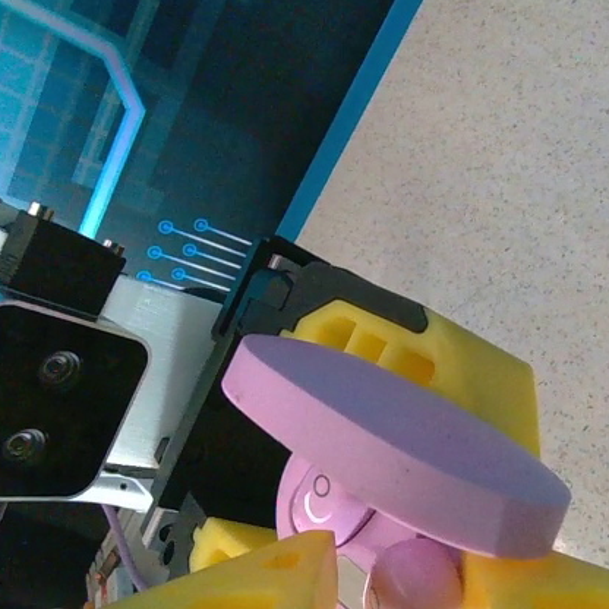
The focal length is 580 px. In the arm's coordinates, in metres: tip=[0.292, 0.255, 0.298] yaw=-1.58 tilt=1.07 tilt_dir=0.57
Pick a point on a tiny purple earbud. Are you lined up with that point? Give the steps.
Tiny purple earbud: at (412, 587)
Going straight down, the gripper lands at: (398, 558)
Error right in the image ≈ 0.006 m
Error up in the image ≈ -0.004 m
Image right, in the arm's axes = (cos(yaw), sin(yaw)) = (cos(-1.58), sin(-1.58)) = (-0.009, -1.000)
Image up, in the arm's axes = (-sin(yaw), cos(yaw)) = (1.000, -0.009)
Move = error right × image right + error up × image up = 0.006 × (-0.009, -1.000) + (-0.004) × (1.000, -0.009) = (-0.004, -0.006) m
Target = tip + move = (0.292, 0.255) + (-0.004, -0.006) = (0.288, 0.249) m
Length of the move = √((-0.004)² + (-0.006)²) = 0.007 m
Lined up (within 0.02 m)? 0.007 < 0.02, so yes
